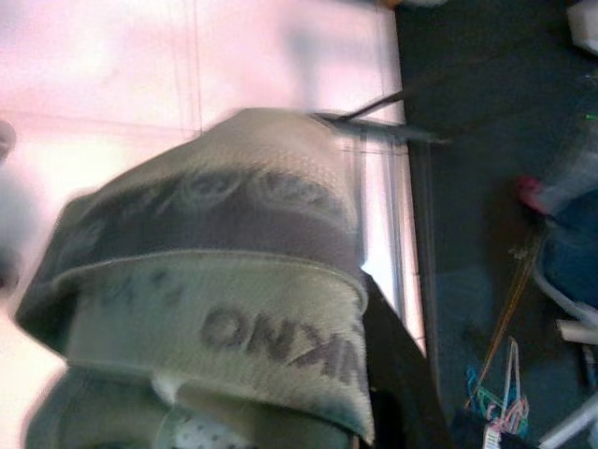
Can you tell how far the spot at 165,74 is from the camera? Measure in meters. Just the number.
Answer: 0.746
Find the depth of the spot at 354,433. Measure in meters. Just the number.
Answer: 0.058
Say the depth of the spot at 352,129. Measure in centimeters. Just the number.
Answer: 82.7
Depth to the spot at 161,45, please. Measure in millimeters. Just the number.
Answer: 748
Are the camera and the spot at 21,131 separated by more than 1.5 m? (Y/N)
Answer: N
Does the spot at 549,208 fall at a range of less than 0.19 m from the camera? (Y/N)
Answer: N
